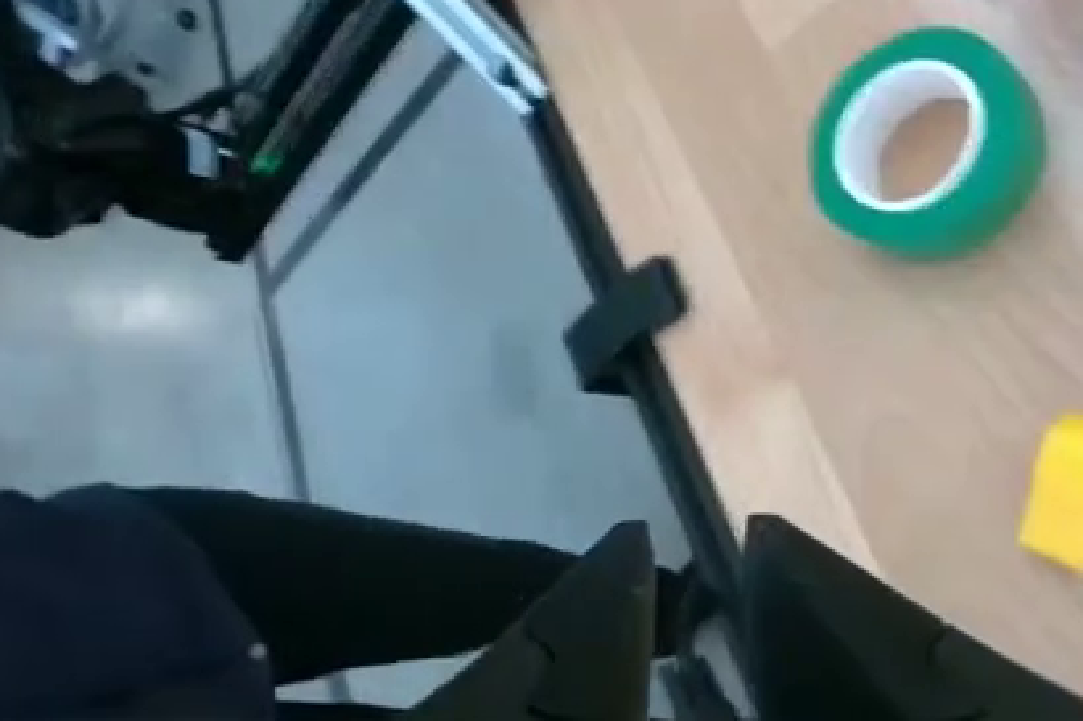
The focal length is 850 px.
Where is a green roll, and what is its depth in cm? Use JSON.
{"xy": [939, 64], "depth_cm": 23.8}
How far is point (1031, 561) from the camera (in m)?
0.234
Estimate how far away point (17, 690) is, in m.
0.449
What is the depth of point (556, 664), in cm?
6.6
